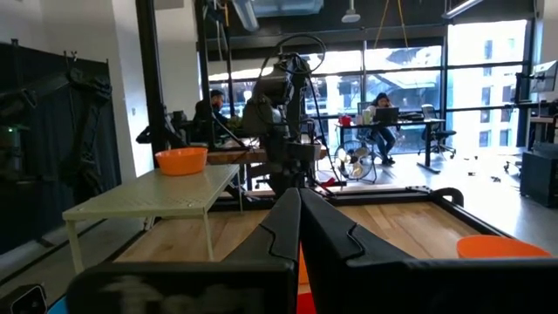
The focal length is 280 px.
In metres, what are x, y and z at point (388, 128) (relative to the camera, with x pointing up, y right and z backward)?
(0.377, 1.518, -3.881)

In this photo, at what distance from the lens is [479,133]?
433.5cm

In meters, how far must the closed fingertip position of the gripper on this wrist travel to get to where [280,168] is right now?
0.45

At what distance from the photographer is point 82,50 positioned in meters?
3.16

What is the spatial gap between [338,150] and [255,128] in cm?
365.2

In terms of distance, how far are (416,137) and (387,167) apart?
0.63 meters

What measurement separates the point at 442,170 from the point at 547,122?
138.7cm

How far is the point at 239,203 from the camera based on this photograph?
0.78 meters

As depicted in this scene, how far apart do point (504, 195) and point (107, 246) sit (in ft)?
13.62

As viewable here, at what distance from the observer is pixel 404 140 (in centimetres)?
435.5

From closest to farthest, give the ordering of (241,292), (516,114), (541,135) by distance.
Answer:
(241,292) < (541,135) < (516,114)

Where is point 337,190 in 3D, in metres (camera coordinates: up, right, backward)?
(-0.105, 0.184, -0.868)

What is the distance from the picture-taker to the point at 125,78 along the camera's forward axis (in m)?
3.30

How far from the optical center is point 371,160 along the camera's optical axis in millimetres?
4131

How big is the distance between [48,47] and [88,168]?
328.9 cm

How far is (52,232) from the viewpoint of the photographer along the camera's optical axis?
273.3 cm

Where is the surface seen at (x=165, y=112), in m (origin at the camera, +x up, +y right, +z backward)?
(0.118, -0.300, -0.756)

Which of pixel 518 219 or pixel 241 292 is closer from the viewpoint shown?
pixel 241 292

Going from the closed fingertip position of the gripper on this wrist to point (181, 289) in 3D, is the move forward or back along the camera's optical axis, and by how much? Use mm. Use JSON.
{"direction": "back", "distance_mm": 75}

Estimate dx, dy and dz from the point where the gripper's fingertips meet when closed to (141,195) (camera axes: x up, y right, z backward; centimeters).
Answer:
(-4.9, -24.1, -37.1)

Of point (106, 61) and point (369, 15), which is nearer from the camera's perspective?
point (106, 61)

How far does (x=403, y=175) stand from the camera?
4043 millimetres

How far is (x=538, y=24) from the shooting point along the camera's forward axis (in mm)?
3973

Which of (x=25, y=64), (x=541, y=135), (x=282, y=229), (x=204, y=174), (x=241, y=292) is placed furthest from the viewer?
(x=541, y=135)

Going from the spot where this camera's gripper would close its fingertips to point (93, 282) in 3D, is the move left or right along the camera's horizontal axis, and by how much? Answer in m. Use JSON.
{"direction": "left", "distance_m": 0.032}

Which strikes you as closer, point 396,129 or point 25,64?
point 25,64

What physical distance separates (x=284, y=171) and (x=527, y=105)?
4167 millimetres
